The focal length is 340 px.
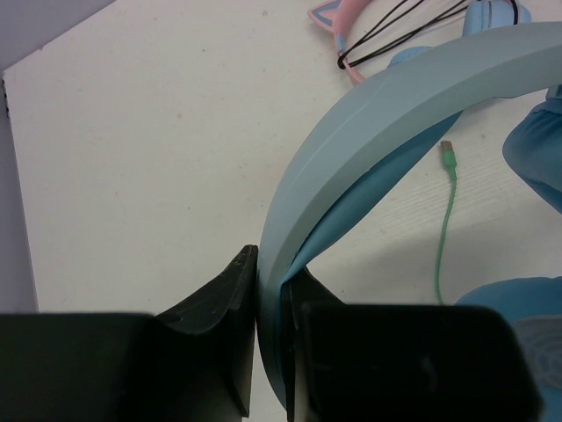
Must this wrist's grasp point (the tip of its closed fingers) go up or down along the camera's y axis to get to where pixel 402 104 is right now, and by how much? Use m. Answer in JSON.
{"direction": "up", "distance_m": 0.044}

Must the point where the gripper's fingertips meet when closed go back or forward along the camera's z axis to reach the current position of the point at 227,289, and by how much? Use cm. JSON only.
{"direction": "back", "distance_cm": 5.5}

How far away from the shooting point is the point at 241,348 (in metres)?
0.09

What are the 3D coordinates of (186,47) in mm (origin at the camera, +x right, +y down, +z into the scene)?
(-138, -240, 485)

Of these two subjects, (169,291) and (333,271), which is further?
(169,291)

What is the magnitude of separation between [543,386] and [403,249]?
226 mm

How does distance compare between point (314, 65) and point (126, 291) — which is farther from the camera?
point (126, 291)

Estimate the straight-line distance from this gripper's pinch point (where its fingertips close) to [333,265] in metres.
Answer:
0.25

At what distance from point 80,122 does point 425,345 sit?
614 millimetres

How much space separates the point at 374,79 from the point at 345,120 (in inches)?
0.71

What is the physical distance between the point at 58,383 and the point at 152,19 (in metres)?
0.60

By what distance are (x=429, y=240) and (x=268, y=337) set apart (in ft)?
0.97

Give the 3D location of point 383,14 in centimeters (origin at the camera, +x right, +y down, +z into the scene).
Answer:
(11.9, -23.8, 40.3)

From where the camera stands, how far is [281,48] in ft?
1.44

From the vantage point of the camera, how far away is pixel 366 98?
3.76 inches

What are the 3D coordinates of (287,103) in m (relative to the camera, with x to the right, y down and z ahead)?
(0.005, -0.140, 0.427)

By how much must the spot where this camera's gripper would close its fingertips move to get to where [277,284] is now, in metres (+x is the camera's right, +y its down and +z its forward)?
(0.004, 0.004, -0.046)

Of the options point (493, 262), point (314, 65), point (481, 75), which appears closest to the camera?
point (481, 75)

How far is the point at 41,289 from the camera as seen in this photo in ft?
1.67

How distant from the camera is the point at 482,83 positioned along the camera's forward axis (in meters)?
0.08

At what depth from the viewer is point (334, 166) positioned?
0.09 metres

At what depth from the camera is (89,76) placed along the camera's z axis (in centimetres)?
53.4

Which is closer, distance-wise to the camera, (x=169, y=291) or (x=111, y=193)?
(x=169, y=291)

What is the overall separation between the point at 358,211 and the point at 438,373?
69 mm

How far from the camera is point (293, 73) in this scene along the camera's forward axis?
430 mm

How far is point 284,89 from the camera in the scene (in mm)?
432

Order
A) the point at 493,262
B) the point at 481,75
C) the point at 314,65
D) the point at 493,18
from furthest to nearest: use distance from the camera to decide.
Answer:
the point at 314,65 → the point at 493,262 → the point at 493,18 → the point at 481,75
